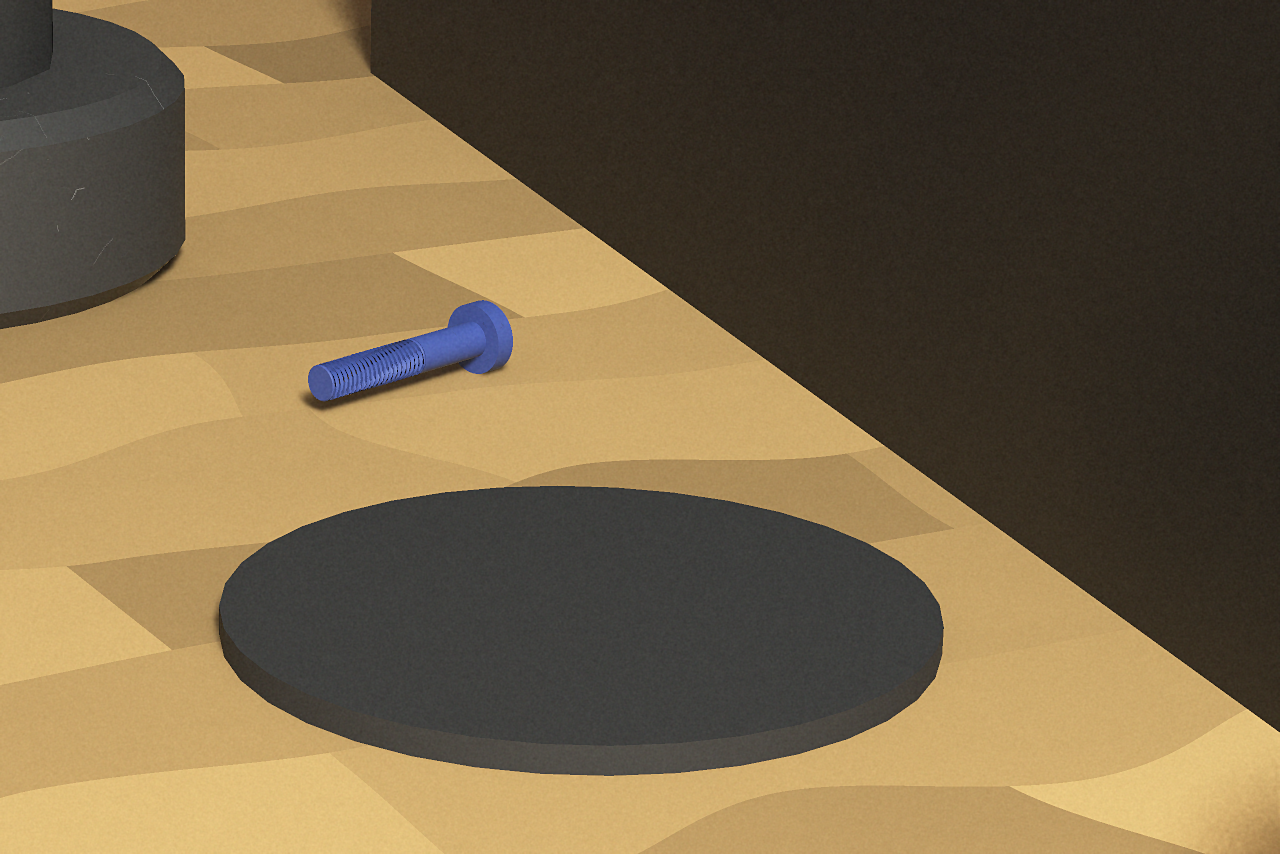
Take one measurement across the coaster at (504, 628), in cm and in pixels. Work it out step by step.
Actual span: about 9.5 cm
Edge pixels: (219, 620), (942, 641)
Apparent span = sqrt((942 - 219)^2 + (641 - 620)^2) = 723 px
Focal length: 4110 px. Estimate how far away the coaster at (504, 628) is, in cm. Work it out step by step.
Depth = focal length * actual span / apparent span = 4110 * 9.5 / 723 = 54.0 cm
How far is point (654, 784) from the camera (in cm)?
50.4
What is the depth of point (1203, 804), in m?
0.503
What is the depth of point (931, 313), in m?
0.611
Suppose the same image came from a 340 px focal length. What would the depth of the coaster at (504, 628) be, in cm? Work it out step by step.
Depth = focal length * actual span / apparent span = 340 * 9.5 / 723 = 4.5 cm
